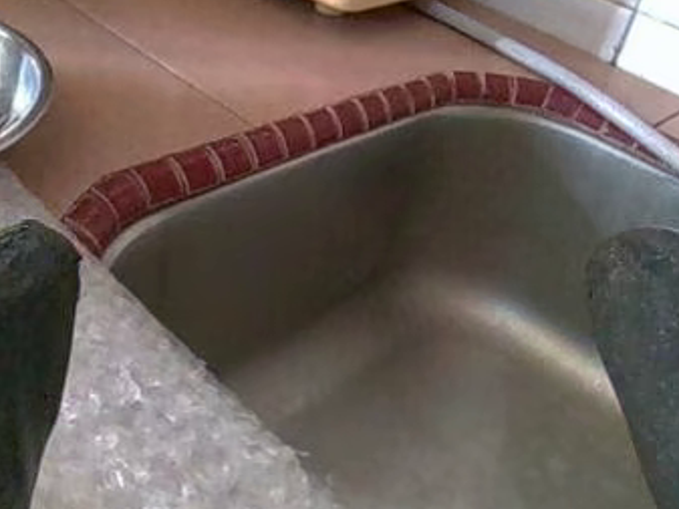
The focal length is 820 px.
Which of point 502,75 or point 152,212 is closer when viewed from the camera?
point 152,212

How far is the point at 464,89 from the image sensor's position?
0.460 metres

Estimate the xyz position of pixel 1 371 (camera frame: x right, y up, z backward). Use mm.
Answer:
(-32, -11, -75)

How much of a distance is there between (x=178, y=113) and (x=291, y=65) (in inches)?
3.48

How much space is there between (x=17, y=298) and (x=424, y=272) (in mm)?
440

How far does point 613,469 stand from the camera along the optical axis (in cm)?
45.8

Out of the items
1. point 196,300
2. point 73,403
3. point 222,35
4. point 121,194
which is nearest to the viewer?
point 73,403

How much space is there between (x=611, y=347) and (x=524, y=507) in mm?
363

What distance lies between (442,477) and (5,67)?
298 mm

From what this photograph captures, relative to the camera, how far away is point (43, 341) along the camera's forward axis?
87 millimetres

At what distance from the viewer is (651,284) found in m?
0.086

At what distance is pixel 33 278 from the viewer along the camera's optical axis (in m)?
0.083

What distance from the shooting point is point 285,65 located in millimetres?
430

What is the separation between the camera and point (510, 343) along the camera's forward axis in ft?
1.671

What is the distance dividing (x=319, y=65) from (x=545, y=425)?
244 mm

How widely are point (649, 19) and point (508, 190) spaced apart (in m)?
0.141

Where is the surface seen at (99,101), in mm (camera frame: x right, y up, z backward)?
(-111, 71, -363)

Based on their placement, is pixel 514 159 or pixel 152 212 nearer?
pixel 152 212

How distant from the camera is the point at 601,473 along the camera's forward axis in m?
0.455

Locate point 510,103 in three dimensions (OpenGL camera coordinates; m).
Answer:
(0.098, 0.087, -0.465)

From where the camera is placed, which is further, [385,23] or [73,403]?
[385,23]

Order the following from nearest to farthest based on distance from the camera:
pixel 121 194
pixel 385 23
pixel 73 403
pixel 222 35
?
pixel 73 403
pixel 121 194
pixel 222 35
pixel 385 23

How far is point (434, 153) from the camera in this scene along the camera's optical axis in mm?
460
